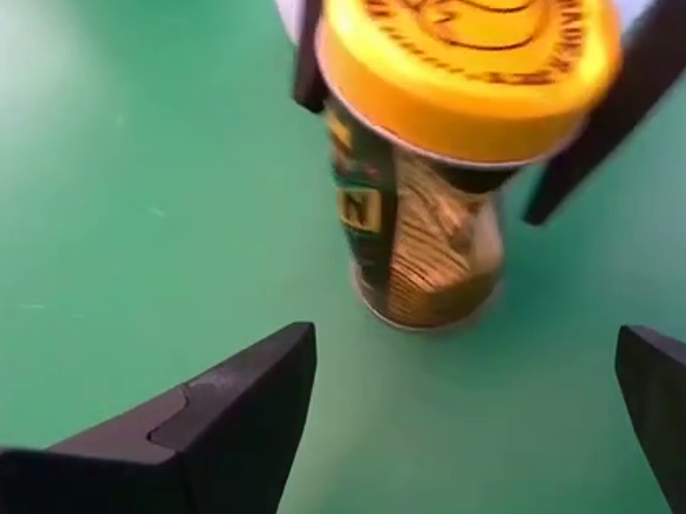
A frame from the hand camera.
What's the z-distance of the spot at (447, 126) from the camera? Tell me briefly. The spot at (447, 126) sits about 3in away.
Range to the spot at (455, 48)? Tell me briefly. Approximately 3in.
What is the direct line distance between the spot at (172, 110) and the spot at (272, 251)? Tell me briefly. approx 3in
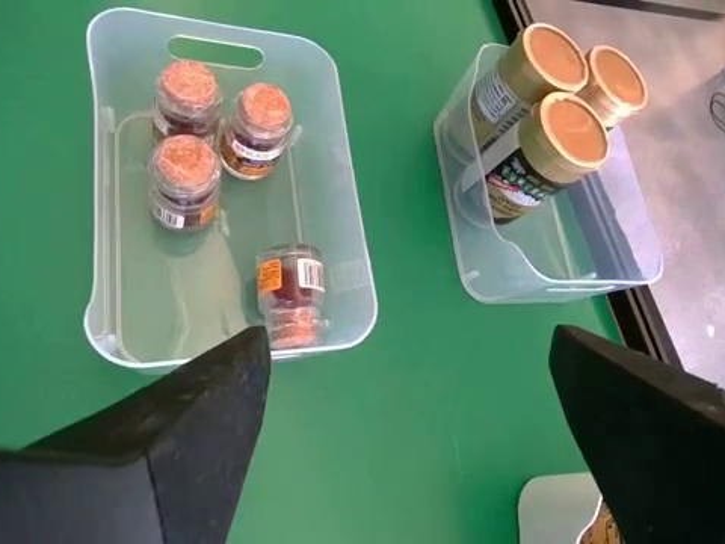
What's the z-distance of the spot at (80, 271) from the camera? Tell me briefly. The spot at (80, 271) sits about 11in away.
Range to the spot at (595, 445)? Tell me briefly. Approximately 4in.
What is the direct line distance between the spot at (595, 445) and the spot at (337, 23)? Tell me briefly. approx 17in
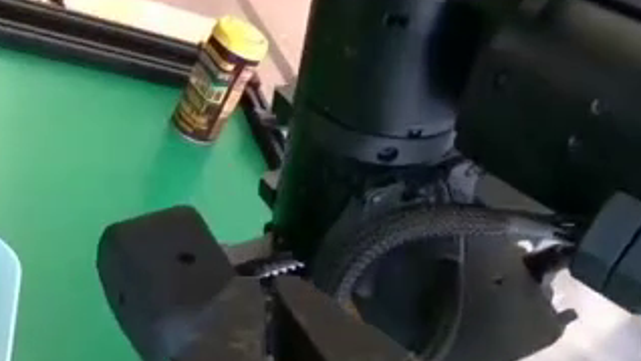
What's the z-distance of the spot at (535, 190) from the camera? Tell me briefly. The spot at (535, 190) sits about 7in away.
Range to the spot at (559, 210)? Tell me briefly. Approximately 7in.
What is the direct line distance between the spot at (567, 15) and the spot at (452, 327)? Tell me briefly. approx 4in
